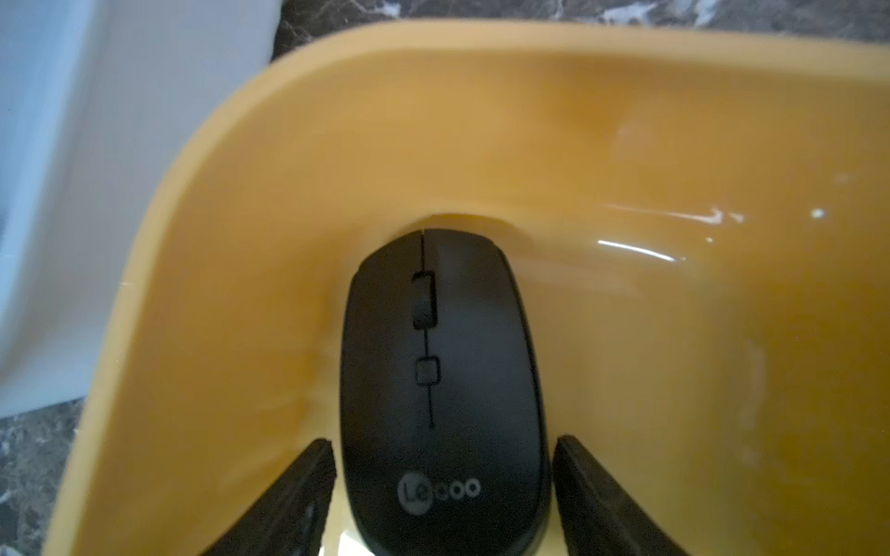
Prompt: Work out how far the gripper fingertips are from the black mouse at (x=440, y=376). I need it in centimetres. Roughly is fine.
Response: 3

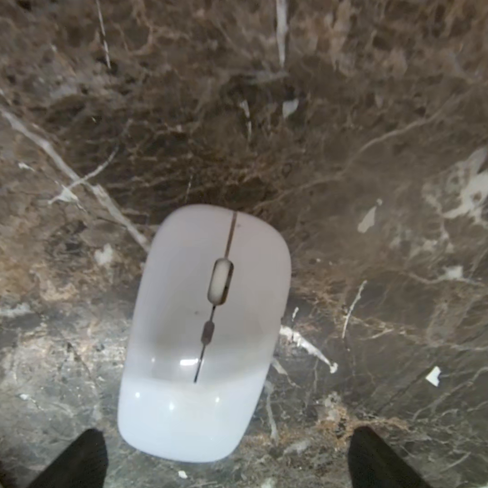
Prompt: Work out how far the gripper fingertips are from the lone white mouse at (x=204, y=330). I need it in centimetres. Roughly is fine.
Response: 4

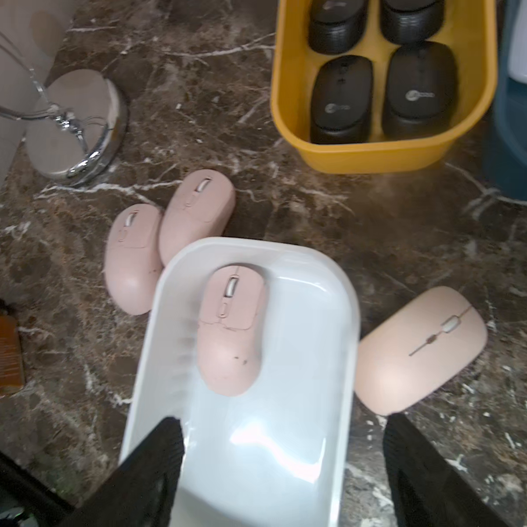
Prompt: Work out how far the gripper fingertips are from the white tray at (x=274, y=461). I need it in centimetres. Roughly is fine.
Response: 20

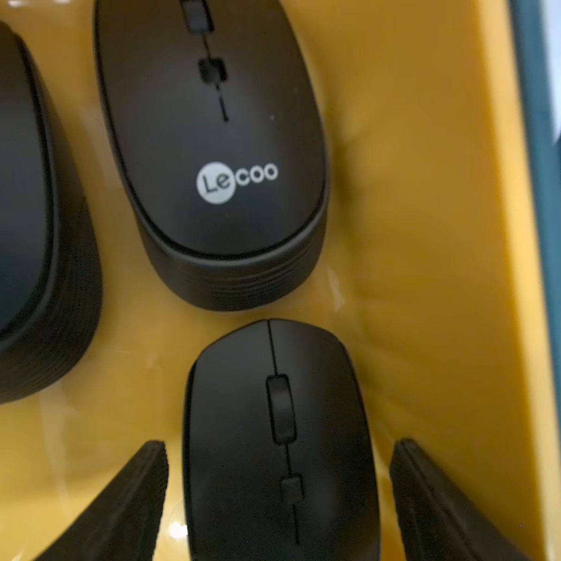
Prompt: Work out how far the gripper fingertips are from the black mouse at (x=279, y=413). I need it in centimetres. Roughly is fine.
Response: 2

